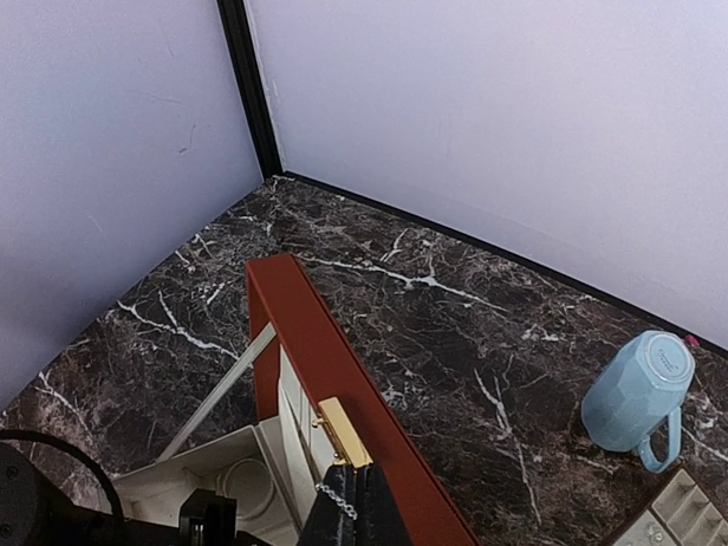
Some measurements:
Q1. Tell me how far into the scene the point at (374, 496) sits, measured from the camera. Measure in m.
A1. about 0.076 m

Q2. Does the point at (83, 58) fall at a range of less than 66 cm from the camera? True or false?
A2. true

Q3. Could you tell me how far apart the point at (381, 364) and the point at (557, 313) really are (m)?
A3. about 0.215 m

